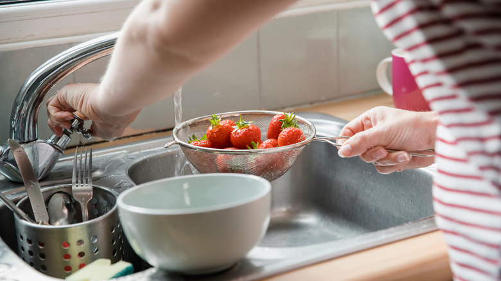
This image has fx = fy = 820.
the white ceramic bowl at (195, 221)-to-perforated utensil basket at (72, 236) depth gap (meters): 0.13
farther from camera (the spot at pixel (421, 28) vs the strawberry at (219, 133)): strawberry at (219, 133)
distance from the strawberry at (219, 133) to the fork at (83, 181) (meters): 0.19
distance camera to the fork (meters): 1.03
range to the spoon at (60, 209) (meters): 1.03
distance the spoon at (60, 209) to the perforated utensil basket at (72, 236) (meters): 0.12
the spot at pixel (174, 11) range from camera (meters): 0.74
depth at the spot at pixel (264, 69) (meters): 1.38
